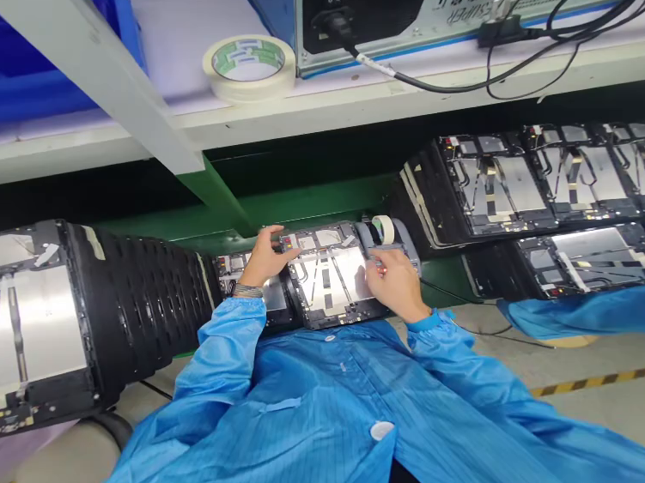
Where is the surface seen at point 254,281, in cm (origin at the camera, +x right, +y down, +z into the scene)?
(-11.3, 8.7, 42.8)

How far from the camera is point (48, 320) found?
0.23 meters

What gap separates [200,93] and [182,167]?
11.3 cm

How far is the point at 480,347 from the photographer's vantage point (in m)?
1.42

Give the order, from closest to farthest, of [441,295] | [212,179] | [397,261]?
[212,179]
[397,261]
[441,295]

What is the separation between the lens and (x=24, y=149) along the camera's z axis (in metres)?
0.28

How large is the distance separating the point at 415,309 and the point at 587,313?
2.671 feet

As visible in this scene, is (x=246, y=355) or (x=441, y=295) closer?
(x=246, y=355)

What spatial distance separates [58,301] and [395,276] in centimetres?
41.3

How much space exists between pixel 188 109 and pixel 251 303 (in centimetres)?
34.9

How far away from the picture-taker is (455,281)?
29.20 inches

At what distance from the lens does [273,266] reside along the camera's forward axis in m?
0.45

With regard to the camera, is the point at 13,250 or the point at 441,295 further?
the point at 441,295

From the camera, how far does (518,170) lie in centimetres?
50.6

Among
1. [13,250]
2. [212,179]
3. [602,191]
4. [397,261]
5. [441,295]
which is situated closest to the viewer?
[13,250]

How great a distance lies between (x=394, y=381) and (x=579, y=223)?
0.48 metres

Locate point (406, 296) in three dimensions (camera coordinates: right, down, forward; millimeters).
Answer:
(124, 109, 411)

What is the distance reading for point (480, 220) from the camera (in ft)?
1.53

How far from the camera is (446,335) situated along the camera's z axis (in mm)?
384

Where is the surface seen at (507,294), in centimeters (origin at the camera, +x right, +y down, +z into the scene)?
(39.9, 15.4, 62.2)

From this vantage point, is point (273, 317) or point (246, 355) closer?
point (246, 355)

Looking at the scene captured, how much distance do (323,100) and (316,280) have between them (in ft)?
1.19

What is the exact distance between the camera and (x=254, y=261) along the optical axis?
17.93 inches
